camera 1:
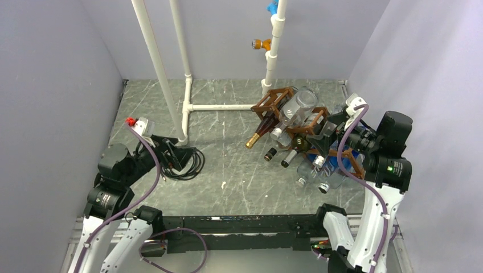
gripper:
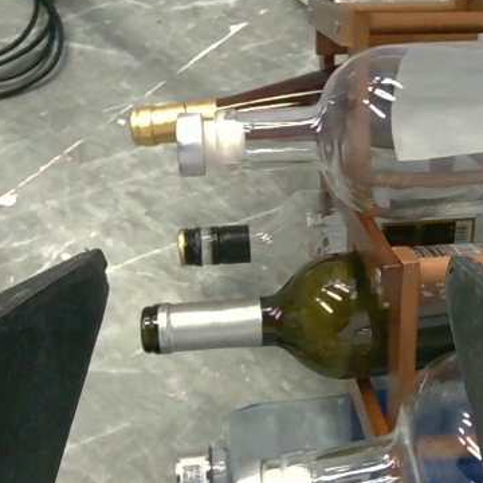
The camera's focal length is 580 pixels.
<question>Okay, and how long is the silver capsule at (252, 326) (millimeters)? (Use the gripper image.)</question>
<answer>67</answer>
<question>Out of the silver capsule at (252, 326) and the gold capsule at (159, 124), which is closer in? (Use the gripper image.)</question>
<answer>silver capsule</answer>
